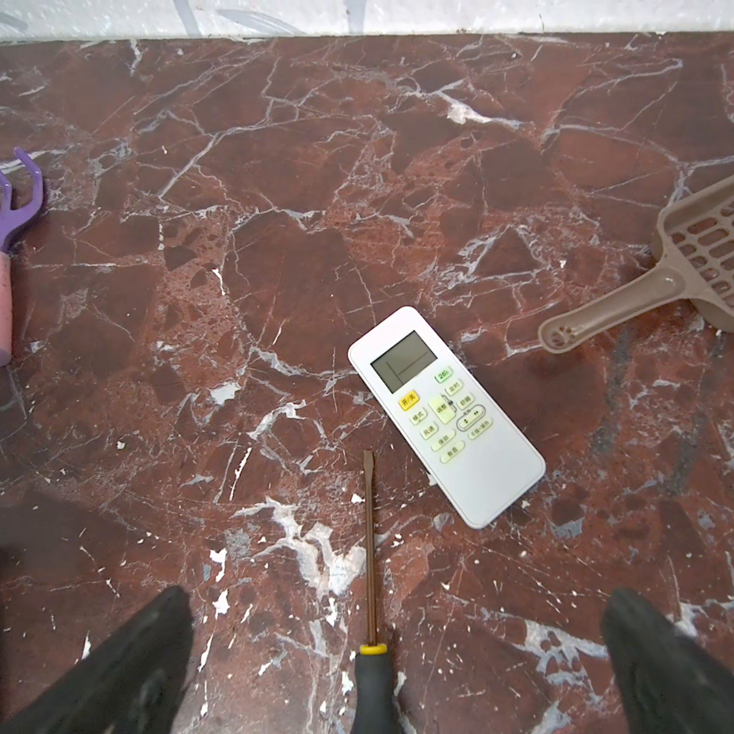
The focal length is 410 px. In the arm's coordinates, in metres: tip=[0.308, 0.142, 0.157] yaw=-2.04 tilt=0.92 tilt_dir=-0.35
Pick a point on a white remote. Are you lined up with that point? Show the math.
White remote: at (482, 462)
Going straight down, the gripper lands at: (429, 589)
Error right in the picture ~ 0.034 m
Error up in the picture ~ 0.060 m
Picture right, in the arm's axes = (cos(yaw), sin(yaw)) = (cos(-2.04), sin(-2.04)) = (-0.452, -0.892)
Picture up, in the arm's axes = (-sin(yaw), cos(yaw)) = (0.892, -0.452)
Move = error right * picture right + error up * picture up = 0.034 * (-0.452, -0.892) + 0.060 * (0.892, -0.452) = (0.038, -0.057) m
New position = tip + move = (0.308, 0.142) + (0.038, -0.057) = (0.346, 0.085) m
Distance to move = sqrt(0.038**2 + (-0.057)**2) = 0.069 m
Lined up (within 0.02 m)? 0.069 >= 0.02, so no
